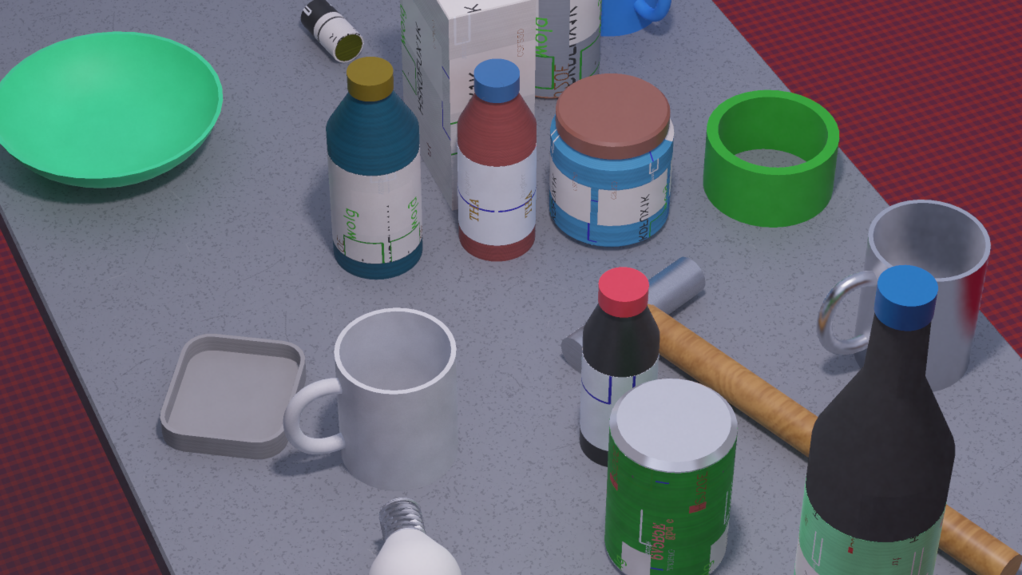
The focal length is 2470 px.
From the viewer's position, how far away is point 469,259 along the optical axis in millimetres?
1683

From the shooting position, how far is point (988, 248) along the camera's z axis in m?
1.546

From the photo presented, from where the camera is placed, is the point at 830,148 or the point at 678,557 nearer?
the point at 678,557

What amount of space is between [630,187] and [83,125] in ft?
1.351

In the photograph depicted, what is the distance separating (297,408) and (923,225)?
1.385 ft

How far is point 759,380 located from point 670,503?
0.174 metres

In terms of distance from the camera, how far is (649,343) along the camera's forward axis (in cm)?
148.2

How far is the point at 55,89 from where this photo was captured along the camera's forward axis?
5.876 ft

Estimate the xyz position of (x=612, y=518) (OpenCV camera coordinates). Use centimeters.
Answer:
(6.0, 13.7, 146.1)

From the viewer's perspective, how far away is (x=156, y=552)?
1.510 metres

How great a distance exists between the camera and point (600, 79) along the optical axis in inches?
65.95

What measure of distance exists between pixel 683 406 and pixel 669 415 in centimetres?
1.1

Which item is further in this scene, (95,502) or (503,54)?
(95,502)

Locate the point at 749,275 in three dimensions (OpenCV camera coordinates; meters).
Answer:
(0.161, -0.008, 1.672)

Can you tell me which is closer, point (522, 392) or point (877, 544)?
point (877, 544)

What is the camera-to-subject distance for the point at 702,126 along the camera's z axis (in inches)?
70.32

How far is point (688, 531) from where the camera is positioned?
143.7 cm
